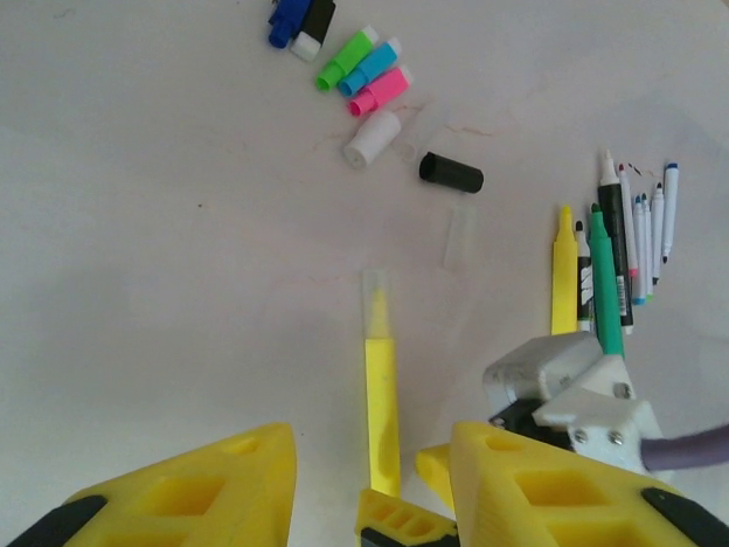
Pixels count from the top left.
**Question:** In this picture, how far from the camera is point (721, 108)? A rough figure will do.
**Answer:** Its depth is about 46 centimeters.

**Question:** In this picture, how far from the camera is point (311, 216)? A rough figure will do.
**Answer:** Its depth is about 22 centimeters.

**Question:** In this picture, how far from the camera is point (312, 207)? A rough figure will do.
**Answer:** Its depth is about 23 centimeters.

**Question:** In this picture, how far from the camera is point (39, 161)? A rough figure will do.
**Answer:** Its depth is about 17 centimeters.

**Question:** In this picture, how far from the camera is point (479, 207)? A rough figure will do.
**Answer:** Its depth is about 28 centimeters.

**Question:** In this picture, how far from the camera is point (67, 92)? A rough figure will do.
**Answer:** Its depth is about 17 centimeters.

